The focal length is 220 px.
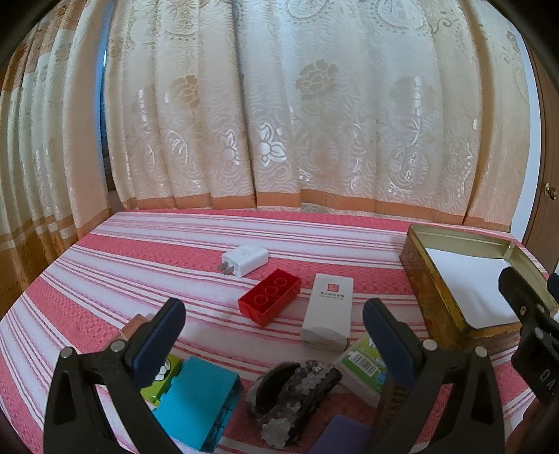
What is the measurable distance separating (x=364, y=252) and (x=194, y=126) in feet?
1.265

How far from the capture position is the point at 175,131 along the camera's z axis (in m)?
0.363

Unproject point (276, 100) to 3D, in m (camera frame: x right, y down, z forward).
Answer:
(0.005, -0.231, 0.303)

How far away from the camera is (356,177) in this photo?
370 mm

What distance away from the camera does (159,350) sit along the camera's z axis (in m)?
0.071

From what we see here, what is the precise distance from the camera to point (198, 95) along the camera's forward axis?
311 mm

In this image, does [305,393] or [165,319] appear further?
[305,393]

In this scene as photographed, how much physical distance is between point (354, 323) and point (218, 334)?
5.17 inches

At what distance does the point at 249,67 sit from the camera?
272 mm

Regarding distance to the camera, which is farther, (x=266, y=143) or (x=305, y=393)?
(x=266, y=143)

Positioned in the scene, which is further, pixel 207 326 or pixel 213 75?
pixel 213 75

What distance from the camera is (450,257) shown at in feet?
0.841

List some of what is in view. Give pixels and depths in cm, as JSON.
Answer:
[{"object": "green block", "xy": [162, 379], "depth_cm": 10.6}, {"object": "white box", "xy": [328, 311], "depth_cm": 17.3}, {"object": "tin", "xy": [419, 276], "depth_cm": 20.6}, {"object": "green-and-white packet", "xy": [363, 365], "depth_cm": 12.3}, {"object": "cream floral curtain", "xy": [280, 122], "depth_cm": 32.5}, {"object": "turquoise block", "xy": [199, 402], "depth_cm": 9.7}]

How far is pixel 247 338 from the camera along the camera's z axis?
7.00 inches

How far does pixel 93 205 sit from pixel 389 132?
0.675 m

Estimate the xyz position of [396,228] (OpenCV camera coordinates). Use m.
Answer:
(0.236, -0.019, 0.362)

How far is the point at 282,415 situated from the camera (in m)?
0.094

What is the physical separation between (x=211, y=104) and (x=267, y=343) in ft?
1.240
